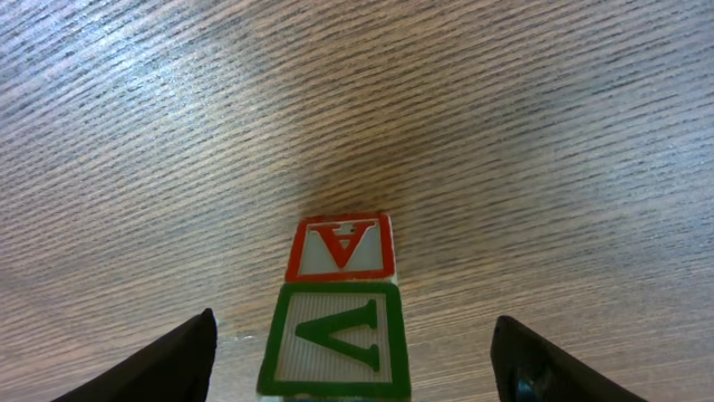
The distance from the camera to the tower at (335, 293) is 9 centimeters.
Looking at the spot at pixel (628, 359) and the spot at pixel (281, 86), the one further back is the spot at pixel (628, 359).
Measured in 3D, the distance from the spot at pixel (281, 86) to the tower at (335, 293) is 6 centimeters.
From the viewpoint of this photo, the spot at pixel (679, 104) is 10 centimeters away.
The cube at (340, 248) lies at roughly 10 centimeters from the camera.
